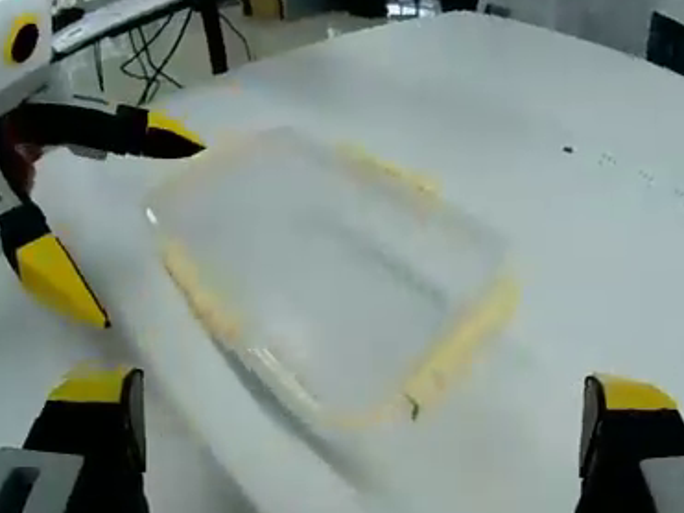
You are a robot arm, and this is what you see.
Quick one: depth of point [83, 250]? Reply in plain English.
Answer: The distance from the camera to point [83, 250] is 27.4 cm.
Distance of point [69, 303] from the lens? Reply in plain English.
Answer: Point [69, 303] is at a depth of 13.5 cm.
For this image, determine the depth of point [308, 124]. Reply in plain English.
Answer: From where the picture was taken, point [308, 124] is about 39.4 cm away.
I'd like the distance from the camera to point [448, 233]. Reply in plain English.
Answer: The distance from the camera to point [448, 233] is 26.1 cm.
